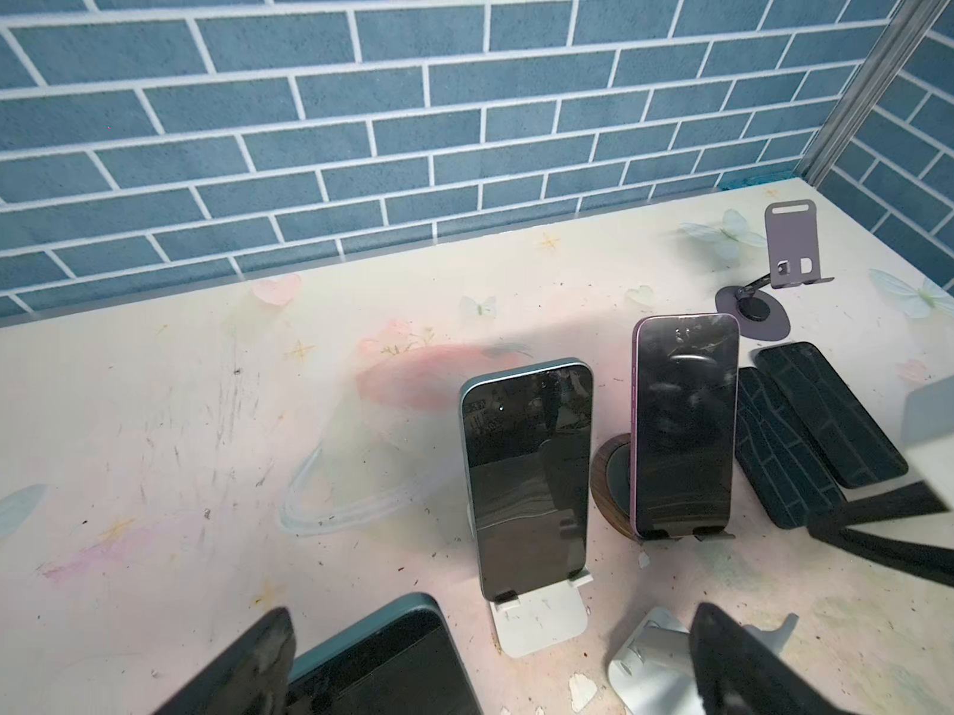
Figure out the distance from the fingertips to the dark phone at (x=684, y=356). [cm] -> That's about 22.1 centimeters.
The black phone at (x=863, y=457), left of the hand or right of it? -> Should be right.
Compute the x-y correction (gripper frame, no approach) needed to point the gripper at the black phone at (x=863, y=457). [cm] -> It's 34.3 centimeters to the right and 13.5 centimeters down in the gripper's frame.
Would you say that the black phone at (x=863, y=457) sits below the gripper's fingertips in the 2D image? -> No.
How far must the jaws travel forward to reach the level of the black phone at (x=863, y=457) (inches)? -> Still 9.3 inches.
